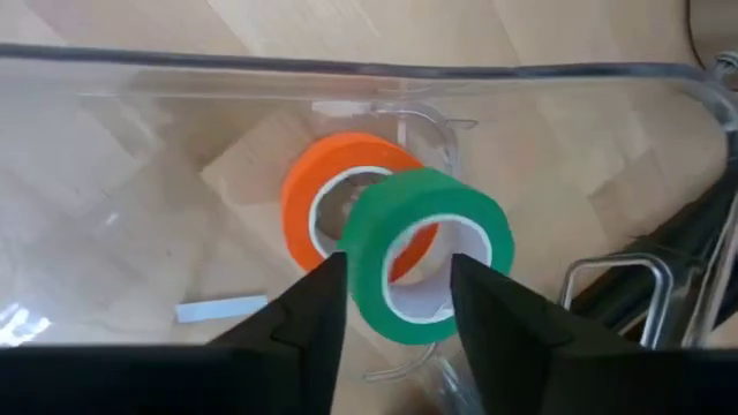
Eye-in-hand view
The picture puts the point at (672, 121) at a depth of 20.1 centimeters.
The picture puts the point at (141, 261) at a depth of 15.5 centimeters.
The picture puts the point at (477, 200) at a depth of 11.6 centimeters.
